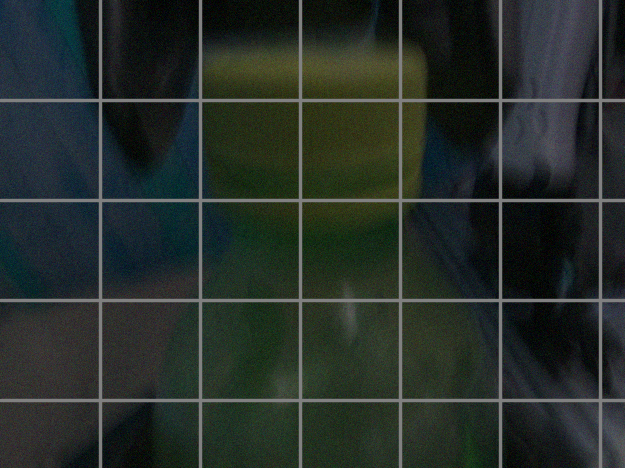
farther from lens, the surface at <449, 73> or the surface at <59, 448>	the surface at <59, 448>
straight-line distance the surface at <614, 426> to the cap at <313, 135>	0.384 m
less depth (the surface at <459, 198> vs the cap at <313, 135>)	the cap at <313, 135>
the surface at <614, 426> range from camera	0.314 m
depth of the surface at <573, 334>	0.376 m
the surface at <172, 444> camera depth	0.062 m
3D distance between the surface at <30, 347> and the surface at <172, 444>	0.673 m
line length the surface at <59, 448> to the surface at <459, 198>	0.604 m
